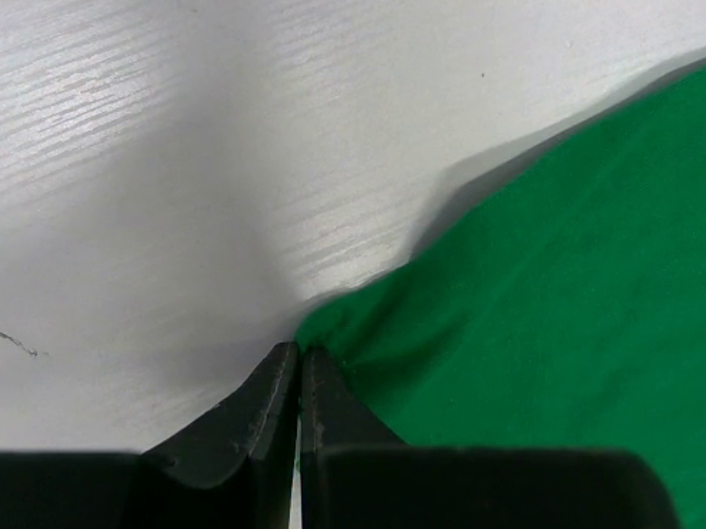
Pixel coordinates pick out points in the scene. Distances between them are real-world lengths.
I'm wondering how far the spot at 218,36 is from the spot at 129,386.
8.8 cm
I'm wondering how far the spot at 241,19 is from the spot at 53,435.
11.4 cm
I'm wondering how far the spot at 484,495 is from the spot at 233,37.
11.3 cm
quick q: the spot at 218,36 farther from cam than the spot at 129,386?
Nope
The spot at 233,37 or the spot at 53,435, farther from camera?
The spot at 53,435
